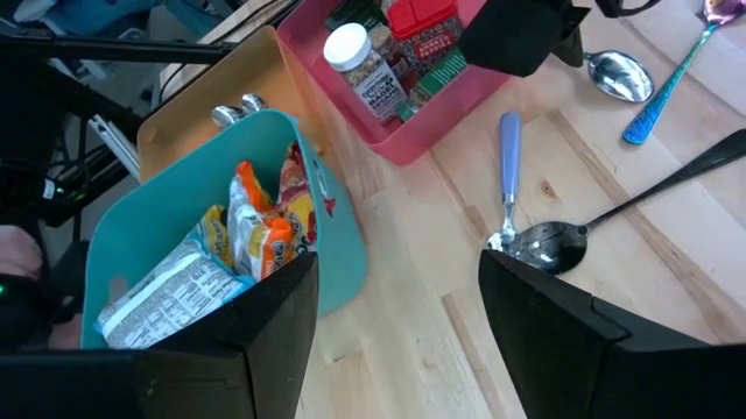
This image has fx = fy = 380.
Seen from the camera, does reaching the dark handle @ (726, 151) from its right put the hand between the blue handle @ (511, 122) and the dark handle @ (726, 151)?
no
Is the left half of the image free of the dark handle @ (726, 151)?
yes
